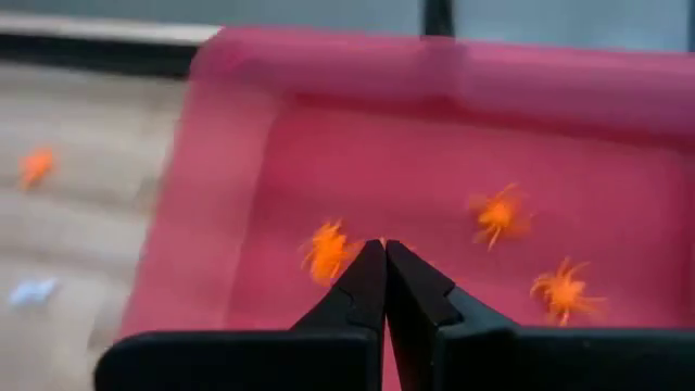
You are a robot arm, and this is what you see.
What is the 3D position of the orange spider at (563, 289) relative to the camera, given as x, y, z in centimetres with axes x right, y up, z backward?
10.4, -4.7, -17.4

Where is the orange scrap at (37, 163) located with respect to the camera? Answer as x, y, z in centimetres, with axes x right, y up, z backward.
-23.0, 2.3, -25.2

